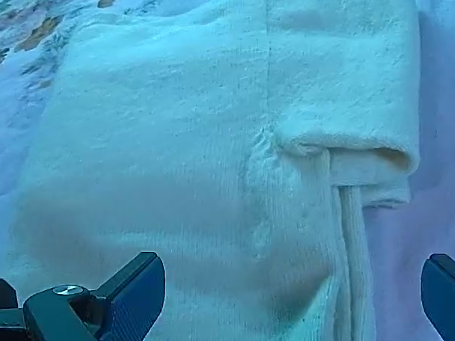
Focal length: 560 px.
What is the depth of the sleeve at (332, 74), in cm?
27.3
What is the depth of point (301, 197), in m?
0.227
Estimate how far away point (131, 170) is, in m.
0.254
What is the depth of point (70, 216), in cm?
24.9
